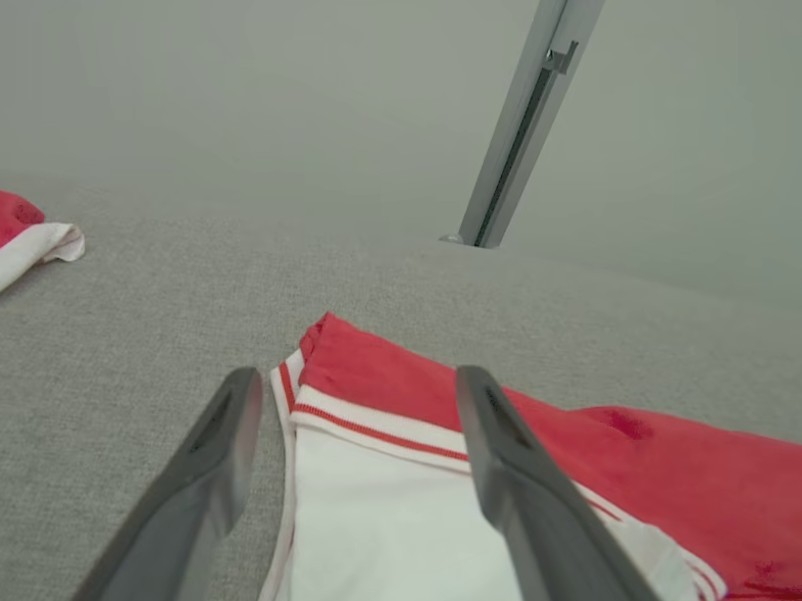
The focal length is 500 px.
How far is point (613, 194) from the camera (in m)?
0.676
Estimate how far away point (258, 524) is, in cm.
16.8
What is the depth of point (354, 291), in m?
0.298
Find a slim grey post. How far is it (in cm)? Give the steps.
Pixel: (558, 31)
Endpoints: (510, 87), (558, 106)
Apparent span = √((558 - 510)² + (106 - 87)²) = 52 px
Physical span ≈ 6.4 cm
Distance from the camera = focal length × physical span / apparent span = 500 × 6.4 / 52 = 61.5 cm
